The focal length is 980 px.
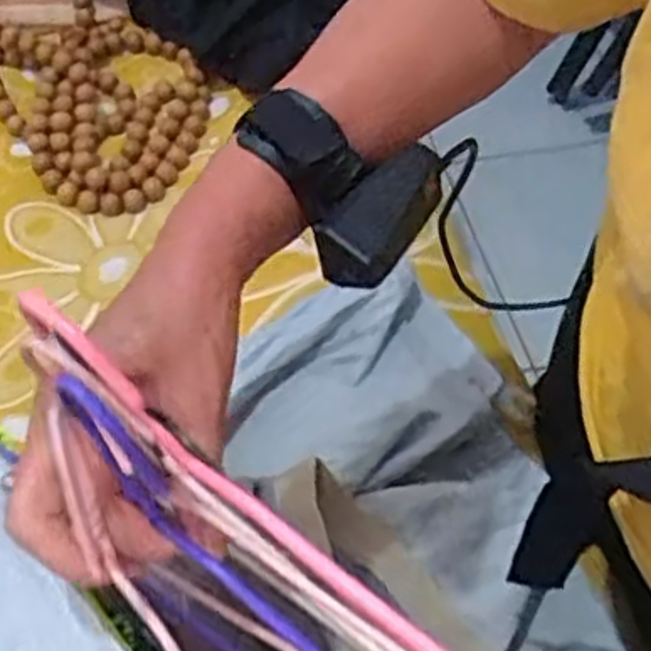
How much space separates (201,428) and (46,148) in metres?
0.54

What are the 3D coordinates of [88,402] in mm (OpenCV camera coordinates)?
(-77, 25, 321)

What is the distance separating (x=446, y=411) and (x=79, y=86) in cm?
42.7

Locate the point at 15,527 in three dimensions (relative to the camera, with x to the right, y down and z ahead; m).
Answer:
(-0.120, 0.077, 0.387)

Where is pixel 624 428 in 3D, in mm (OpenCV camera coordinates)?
(140, 46, 490)

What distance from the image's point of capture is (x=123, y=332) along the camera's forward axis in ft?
1.26

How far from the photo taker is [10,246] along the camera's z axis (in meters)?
0.81

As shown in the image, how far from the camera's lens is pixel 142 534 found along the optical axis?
1.239 feet

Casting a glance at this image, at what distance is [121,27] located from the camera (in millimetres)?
909

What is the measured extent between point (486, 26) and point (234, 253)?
15.9 centimetres

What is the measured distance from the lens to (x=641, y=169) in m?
0.34

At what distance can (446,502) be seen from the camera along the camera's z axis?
70.9 cm

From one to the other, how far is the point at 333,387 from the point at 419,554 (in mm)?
137

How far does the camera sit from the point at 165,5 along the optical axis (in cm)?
90.2

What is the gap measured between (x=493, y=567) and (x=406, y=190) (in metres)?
0.34

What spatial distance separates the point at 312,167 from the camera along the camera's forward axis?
42.7 cm

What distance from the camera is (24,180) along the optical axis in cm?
84.8
